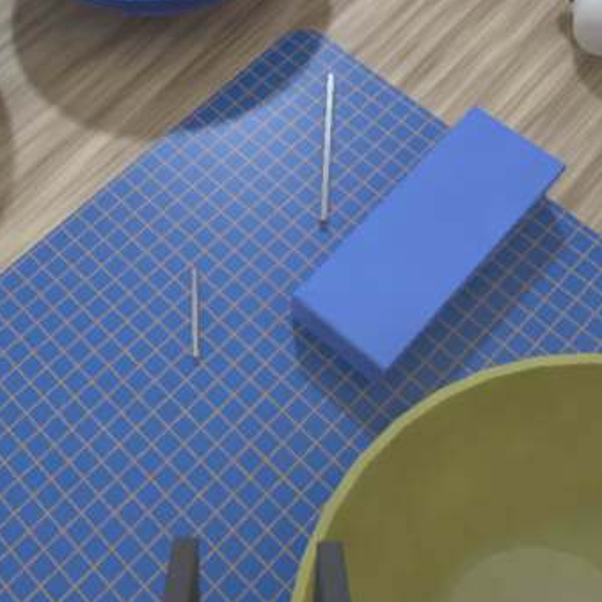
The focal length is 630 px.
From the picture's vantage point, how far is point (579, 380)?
0.673ft

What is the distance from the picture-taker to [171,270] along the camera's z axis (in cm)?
27.0

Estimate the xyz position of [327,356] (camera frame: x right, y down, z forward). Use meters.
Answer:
(0.011, 0.023, 0.258)

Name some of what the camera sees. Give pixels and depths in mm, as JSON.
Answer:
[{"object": "block", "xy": [425, 244], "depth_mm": 252}, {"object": "bowl", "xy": [544, 599], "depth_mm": 225}]

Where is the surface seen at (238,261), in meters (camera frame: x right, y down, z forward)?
(-0.027, -0.017, 0.272)

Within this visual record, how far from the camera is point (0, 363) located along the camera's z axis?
25.2 centimetres

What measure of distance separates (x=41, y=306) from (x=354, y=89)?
0.18 meters

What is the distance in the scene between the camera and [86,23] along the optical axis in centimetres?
32.1

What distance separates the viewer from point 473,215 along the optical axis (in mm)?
257

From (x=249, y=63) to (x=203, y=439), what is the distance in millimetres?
186

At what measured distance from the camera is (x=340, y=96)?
30.6cm

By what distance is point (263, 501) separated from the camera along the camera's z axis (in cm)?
23.6

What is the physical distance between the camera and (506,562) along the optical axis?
22.9 centimetres
